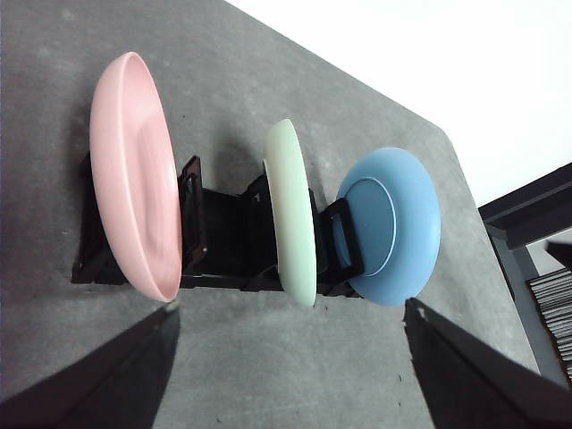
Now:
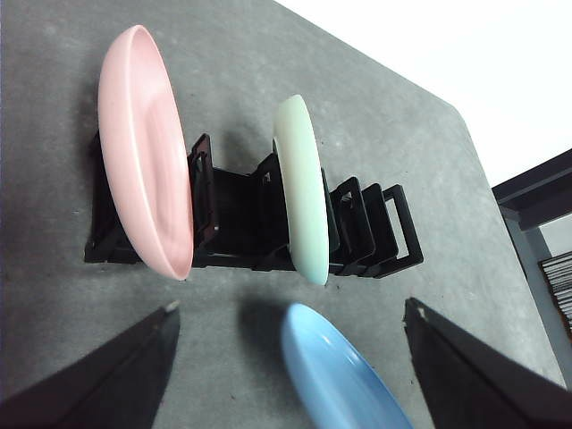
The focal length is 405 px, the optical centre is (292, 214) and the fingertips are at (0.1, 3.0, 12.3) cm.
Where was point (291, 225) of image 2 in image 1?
[280, 246]
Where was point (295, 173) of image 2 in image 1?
[284, 194]
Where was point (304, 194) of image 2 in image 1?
[292, 214]
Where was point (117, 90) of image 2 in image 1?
[109, 116]
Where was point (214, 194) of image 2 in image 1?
[204, 215]
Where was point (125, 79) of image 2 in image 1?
[117, 106]
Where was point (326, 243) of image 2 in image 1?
[314, 263]
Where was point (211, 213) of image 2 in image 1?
[200, 234]
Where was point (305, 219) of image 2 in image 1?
[293, 239]
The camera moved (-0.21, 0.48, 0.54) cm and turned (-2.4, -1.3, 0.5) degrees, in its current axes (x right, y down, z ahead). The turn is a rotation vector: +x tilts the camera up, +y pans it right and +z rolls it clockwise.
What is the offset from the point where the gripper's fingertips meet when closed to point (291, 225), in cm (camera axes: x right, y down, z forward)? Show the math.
Match in image 1: (280, 246)
Lens distortion: small
Without the rotation = (280, 246) rotated by (2.4, 1.3, -0.5) degrees = (289, 229)
Parallax in y = 229 - 225 = 4 px, too small to triangulate
Depth by eye ≈ 37.6 cm
Right of the camera = (x - centre x) × depth / focal length = (291 - 292) × 37.6 / 405 = -0.1 cm
Down from the camera = (y - centre y) × depth / focal length = (225 - 214) × 37.6 / 405 = 1.0 cm
Offset = (right, down, depth) - fingertips = (-0.1, 1.0, 37.6) - (0.1, 3.0, 12.3) = (-0.2, -2.0, 25.3) cm
Between the fingers? no
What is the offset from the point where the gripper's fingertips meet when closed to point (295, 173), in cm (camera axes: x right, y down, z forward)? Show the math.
Match in image 1: (284, 194)
Lens distortion: small
Without the rotation = (284, 194) rotated by (2.4, 1.3, -0.5) degrees = (293, 177)
Parallax in y = 177 - 173 = 4 px, too small to triangulate
Depth by eye ≈ 35.4 cm
Right of the camera = (x - centre x) × depth / focal length = (295 - 292) × 35.4 / 405 = 0.3 cm
Down from the camera = (y - centre y) × depth / focal length = (173 - 214) × 35.4 / 405 = -3.6 cm
Offset = (right, down, depth) - fingertips = (0.3, -3.6, 35.4) - (0.1, 3.0, 12.3) = (0.2, -6.6, 23.1) cm
Between the fingers? no
